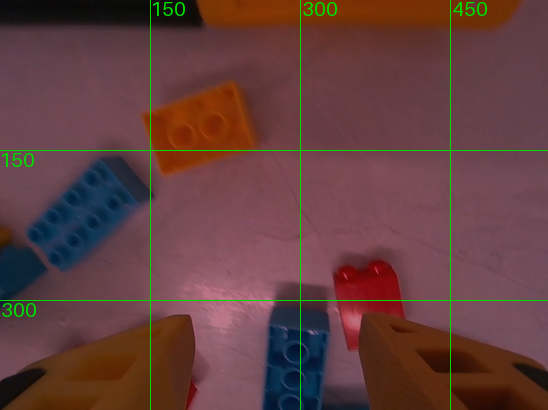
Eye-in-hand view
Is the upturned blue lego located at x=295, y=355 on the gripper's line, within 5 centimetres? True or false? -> false
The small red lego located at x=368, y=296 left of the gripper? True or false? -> false
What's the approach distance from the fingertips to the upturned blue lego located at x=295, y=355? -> Something like 5.5 centimetres.
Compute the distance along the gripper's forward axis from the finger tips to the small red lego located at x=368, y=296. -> 6.4 centimetres.
